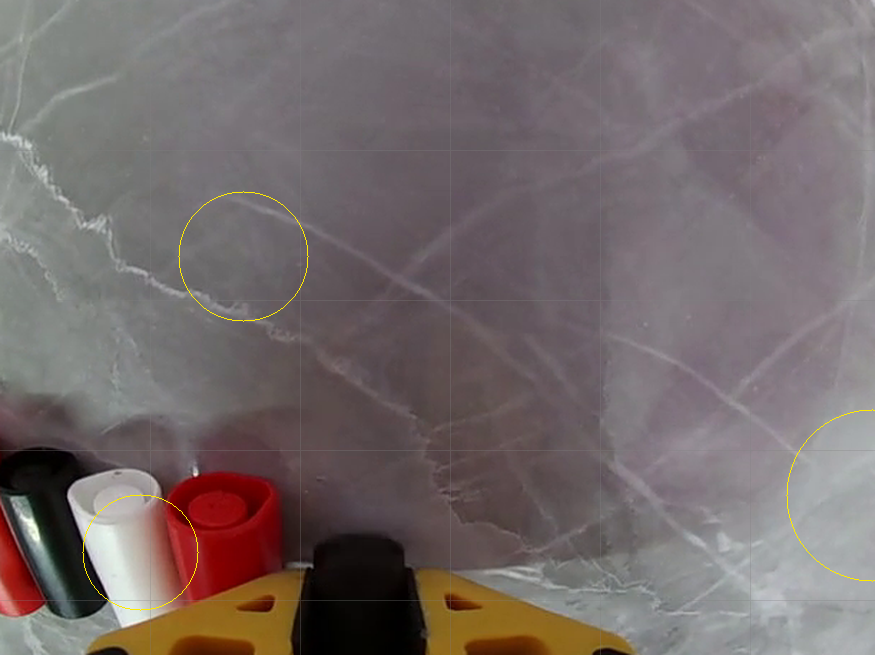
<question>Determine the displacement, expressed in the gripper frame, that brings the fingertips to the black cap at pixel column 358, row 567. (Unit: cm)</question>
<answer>left 0.2 / up 1.1 / back 0.3</answer>
